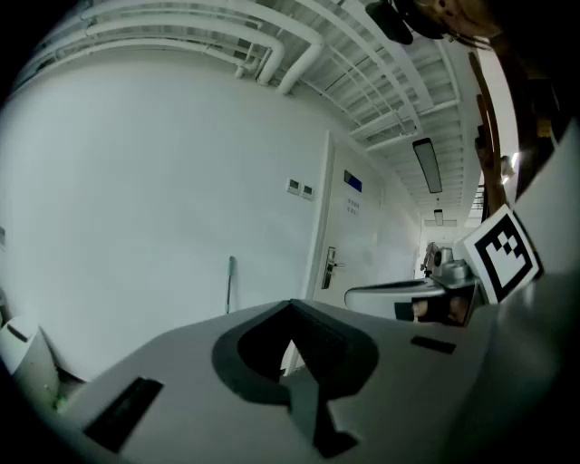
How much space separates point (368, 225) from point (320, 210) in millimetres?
749

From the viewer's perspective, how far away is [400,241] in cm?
197.7

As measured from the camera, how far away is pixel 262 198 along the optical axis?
76.6 cm

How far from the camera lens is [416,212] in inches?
109.30

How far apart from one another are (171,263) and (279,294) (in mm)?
641

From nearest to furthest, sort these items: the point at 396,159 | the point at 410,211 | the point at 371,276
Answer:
the point at 371,276 → the point at 396,159 → the point at 410,211

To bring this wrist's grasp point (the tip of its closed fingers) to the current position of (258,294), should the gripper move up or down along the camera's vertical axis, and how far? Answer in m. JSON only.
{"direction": "down", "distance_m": 0.317}

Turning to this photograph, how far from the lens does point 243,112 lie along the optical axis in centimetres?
67.0

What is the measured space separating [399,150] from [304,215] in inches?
71.66

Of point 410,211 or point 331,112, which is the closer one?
point 331,112

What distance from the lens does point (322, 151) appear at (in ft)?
3.277

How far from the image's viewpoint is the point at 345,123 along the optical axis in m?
1.183

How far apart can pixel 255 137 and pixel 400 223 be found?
2.463 meters

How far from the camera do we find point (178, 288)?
538 millimetres

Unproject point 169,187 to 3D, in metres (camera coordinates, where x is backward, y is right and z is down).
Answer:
(-0.511, -0.579, -0.215)

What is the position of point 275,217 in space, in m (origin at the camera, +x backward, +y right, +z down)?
(-0.810, -0.090, -0.084)

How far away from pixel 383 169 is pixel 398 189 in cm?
64.4

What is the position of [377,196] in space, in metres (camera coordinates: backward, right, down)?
(-1.475, 1.065, -0.438)

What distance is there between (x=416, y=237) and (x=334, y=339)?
420.5cm

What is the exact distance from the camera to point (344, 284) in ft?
3.840

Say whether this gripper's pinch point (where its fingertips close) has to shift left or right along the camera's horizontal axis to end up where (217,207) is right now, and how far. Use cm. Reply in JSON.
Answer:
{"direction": "left", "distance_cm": 37.5}

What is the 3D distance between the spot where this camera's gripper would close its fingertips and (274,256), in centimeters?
71.7

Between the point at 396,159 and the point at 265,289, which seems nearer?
the point at 265,289

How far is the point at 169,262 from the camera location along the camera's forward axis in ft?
1.712

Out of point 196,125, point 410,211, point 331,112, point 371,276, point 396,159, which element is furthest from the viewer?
point 410,211

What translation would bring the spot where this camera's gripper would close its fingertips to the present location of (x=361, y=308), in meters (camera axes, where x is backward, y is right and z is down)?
(-0.013, 0.066, 0.027)

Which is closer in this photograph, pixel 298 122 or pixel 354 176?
pixel 298 122
